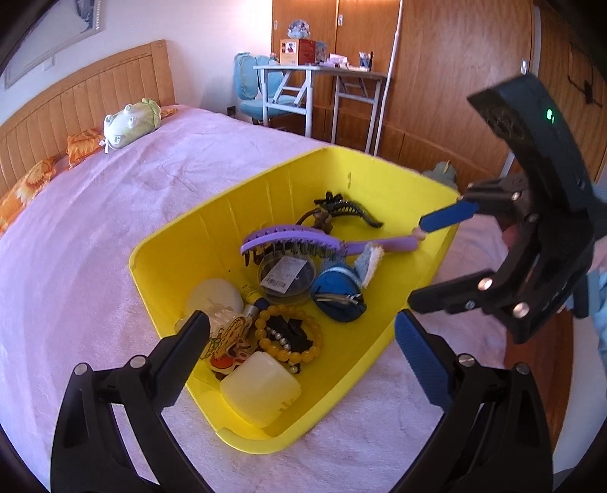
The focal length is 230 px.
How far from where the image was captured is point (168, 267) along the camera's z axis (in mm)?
235

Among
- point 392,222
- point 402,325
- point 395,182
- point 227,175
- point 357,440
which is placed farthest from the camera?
point 227,175

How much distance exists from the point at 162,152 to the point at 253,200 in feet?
2.001

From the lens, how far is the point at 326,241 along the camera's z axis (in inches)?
10.44

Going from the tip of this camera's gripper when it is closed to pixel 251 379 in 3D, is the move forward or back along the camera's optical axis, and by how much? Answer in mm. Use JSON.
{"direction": "forward", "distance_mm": 36}

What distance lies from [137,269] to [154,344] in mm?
107

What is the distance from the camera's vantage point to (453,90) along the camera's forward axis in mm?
983

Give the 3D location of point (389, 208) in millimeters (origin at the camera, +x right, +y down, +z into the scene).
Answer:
(137, -64, 343)

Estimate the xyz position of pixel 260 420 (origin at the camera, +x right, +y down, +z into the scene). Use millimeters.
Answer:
(-33, 139, 149)

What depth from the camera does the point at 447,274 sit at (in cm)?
29.8

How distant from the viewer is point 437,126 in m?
1.211

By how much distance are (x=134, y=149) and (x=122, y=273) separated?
2.379ft

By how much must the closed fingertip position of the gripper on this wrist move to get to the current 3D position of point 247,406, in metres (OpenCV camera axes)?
(-0.042, 0.090, 0.020)

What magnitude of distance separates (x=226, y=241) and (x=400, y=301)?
238 mm

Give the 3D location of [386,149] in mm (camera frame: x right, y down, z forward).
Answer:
(642, -745, 1558)

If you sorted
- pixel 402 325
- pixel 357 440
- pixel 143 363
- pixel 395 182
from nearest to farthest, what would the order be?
pixel 143 363, pixel 402 325, pixel 357 440, pixel 395 182

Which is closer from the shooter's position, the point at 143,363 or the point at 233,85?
the point at 143,363

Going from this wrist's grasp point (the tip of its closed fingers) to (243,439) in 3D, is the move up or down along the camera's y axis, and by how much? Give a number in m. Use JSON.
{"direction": "down", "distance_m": 0.063}

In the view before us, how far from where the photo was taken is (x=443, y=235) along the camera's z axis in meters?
0.288

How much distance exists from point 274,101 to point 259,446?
1.387 metres

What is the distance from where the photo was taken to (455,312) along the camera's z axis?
0.329 ft

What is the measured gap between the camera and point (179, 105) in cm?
115.4

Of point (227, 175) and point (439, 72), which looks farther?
point (439, 72)

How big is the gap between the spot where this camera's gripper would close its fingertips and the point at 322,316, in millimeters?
144

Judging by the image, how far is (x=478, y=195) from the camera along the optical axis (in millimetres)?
153

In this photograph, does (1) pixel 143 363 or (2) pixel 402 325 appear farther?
(2) pixel 402 325

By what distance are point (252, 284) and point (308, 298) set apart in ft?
0.248
